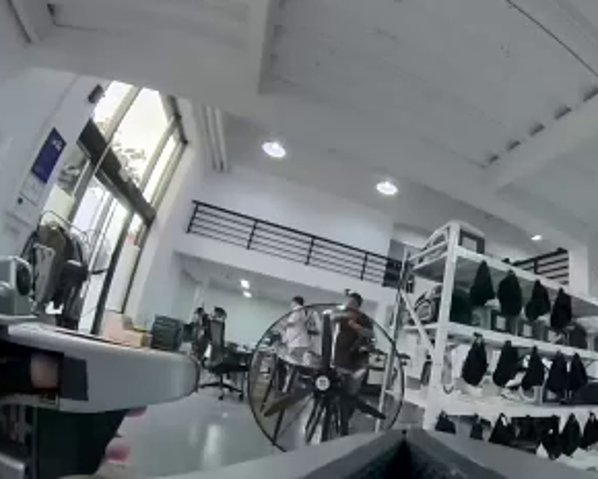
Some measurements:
what depth is the point at <450, 71> at
1.68 m.
Judging by depth only, is the point at <368, 224> nearer to the viewer than the point at <196, 133>? Answer yes or no.
No.
Tell me the distance from the viewpoint to the point at <473, 157>.
2.30 m.
Depth to the point at <596, 29>, please.
0.97 m.
